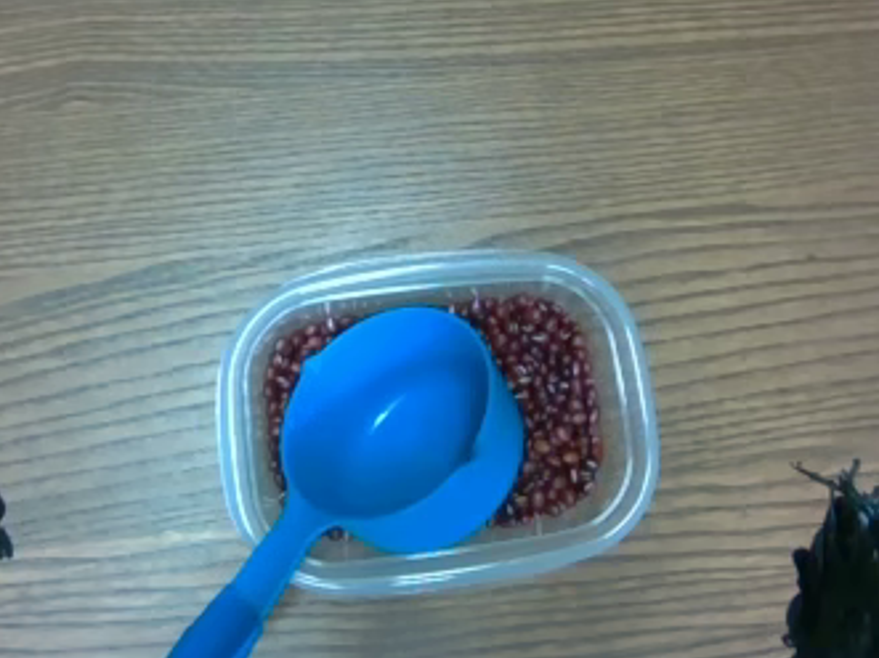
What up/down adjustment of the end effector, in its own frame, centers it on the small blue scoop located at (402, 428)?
Down: 10.7 centimetres

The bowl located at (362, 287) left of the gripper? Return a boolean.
True

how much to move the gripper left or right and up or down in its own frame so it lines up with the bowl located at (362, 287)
Left: 1.5 centimetres; down: 8.4 centimetres

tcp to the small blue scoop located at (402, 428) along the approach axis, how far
16.0 centimetres

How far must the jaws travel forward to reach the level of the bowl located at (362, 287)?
21.6 centimetres

